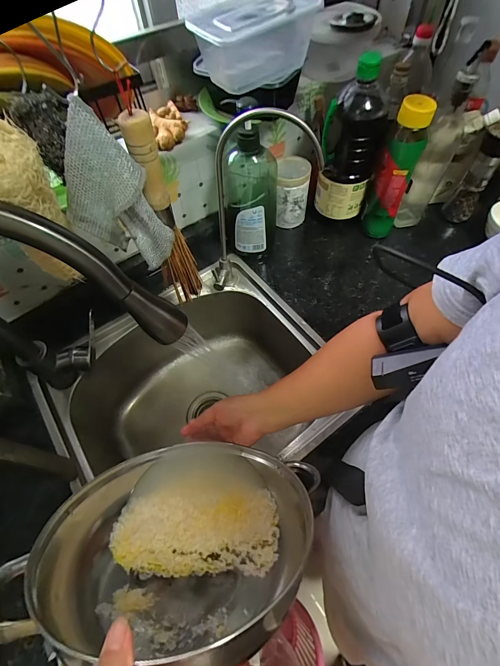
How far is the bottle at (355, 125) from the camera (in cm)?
58.9
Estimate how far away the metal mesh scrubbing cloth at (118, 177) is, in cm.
32.0
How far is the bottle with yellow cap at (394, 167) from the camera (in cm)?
59.8
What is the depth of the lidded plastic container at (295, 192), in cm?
68.1
